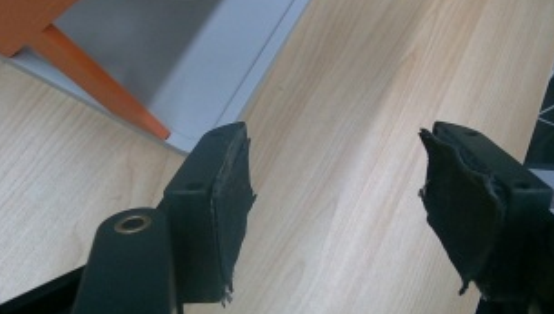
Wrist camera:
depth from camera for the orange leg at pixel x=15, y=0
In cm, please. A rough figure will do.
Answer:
It's about 17 cm away.
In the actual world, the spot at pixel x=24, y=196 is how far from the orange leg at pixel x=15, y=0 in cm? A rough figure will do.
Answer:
The distance is about 12 cm.
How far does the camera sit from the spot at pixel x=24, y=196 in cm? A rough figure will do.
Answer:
The depth is 25 cm.
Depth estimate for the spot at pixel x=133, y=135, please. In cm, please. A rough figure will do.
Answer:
It's about 27 cm away.
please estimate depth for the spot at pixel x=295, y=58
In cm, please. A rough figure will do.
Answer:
30 cm.
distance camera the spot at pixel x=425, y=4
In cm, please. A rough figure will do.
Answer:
It's about 33 cm away.
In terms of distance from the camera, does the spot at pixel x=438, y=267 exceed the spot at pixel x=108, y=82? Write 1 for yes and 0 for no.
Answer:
1
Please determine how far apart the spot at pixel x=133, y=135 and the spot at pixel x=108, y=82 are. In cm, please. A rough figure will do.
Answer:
Approximately 6 cm.
